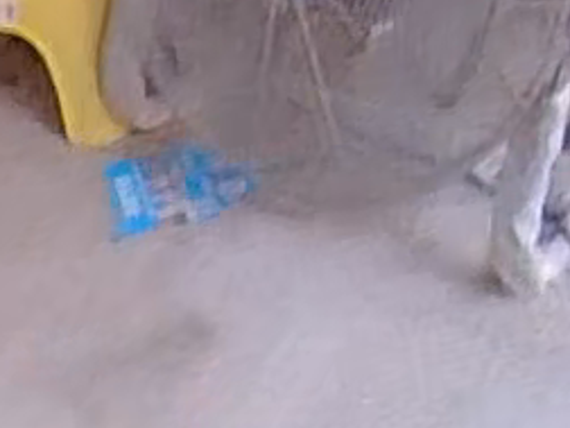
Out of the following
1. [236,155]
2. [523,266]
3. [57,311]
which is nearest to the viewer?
[523,266]

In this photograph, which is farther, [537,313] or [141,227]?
[141,227]

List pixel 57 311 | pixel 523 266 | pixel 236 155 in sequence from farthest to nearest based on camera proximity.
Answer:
pixel 236 155 → pixel 57 311 → pixel 523 266

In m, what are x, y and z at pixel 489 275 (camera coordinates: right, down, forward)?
(0.203, 0.061, 1.305)

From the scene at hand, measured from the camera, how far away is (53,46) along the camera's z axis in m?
1.637

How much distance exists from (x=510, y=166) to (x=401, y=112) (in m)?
0.251

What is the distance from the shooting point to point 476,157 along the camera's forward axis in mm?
1402

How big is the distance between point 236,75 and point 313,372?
1.527 ft

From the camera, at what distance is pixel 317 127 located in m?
1.535

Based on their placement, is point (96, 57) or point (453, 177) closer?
point (453, 177)

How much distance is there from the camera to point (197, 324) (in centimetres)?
136.5

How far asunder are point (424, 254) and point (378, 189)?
0.443 ft

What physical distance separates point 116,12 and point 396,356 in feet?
2.075

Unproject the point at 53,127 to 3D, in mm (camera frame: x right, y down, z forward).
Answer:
(-293, -109, 1603)

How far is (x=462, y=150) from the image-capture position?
1435mm

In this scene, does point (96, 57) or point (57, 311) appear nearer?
point (57, 311)

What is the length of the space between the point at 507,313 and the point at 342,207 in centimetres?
24.6

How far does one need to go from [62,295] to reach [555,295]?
0.526 meters

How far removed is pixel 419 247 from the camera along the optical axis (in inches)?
54.05

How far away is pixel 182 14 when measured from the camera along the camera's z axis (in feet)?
5.415

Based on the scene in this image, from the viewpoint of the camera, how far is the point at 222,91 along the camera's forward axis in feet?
5.240

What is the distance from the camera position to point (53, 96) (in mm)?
1618

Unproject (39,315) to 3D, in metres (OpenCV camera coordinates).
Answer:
(-0.267, 0.111, 1.384)
